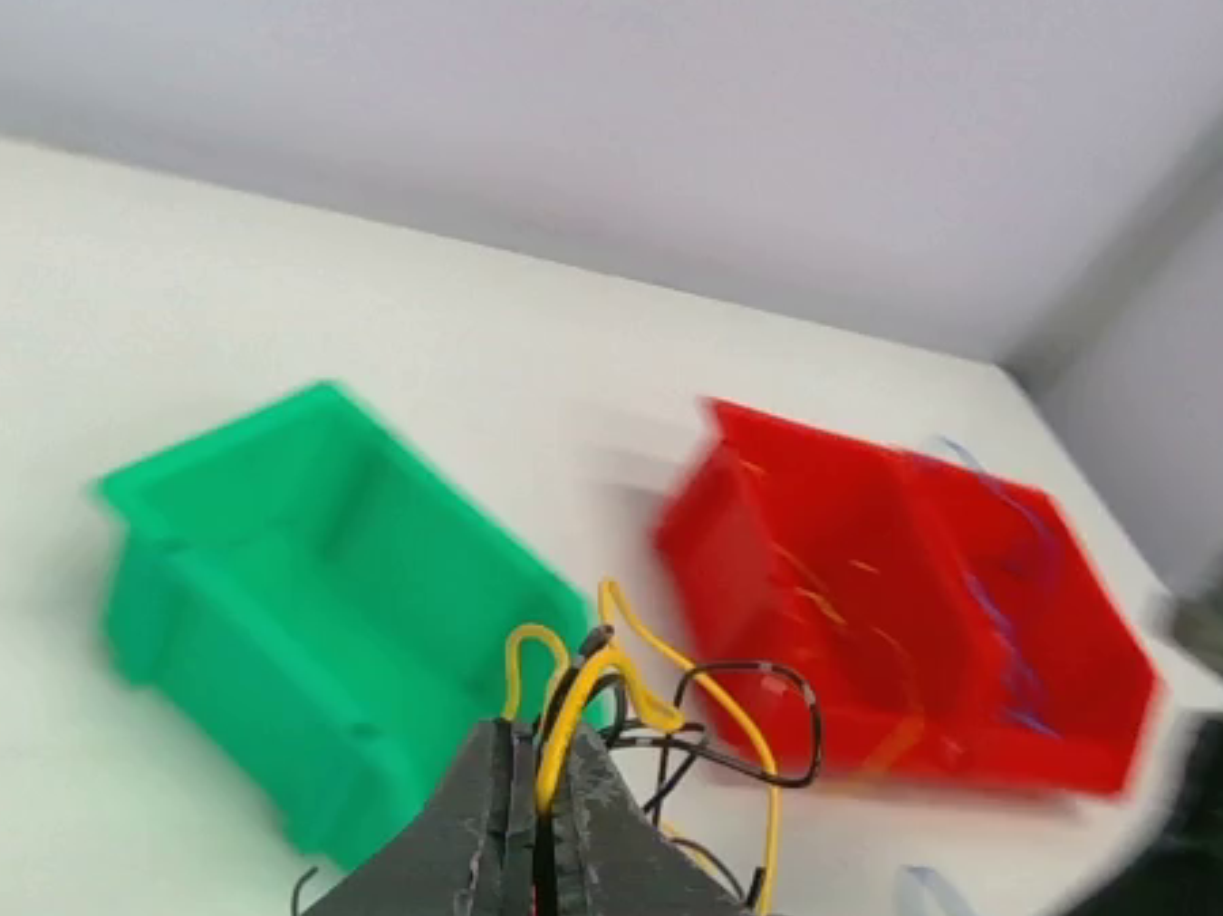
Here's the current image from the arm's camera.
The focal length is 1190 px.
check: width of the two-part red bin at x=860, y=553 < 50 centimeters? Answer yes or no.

yes

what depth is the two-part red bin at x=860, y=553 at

63.2 centimeters

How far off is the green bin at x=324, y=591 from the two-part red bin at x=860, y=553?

29.1 centimeters

